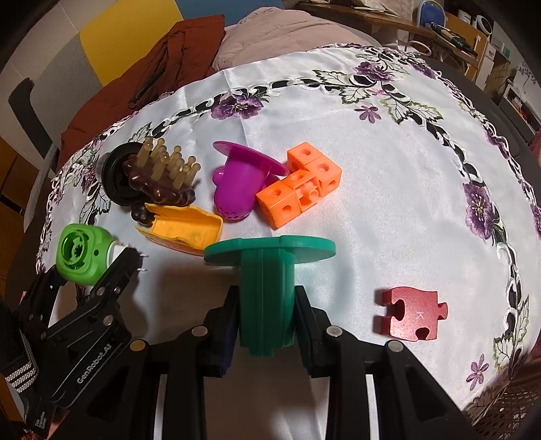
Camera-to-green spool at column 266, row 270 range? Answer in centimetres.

9.8 cm.

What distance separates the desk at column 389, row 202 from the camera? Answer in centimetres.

13.4 cm.

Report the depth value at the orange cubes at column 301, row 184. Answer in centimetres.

12.7 cm.

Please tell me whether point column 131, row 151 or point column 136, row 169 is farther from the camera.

Point column 131, row 151.

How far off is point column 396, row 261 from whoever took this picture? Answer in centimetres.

11.9 cm.

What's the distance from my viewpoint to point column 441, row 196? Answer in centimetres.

12.7 cm.

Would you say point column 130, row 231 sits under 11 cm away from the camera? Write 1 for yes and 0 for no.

0

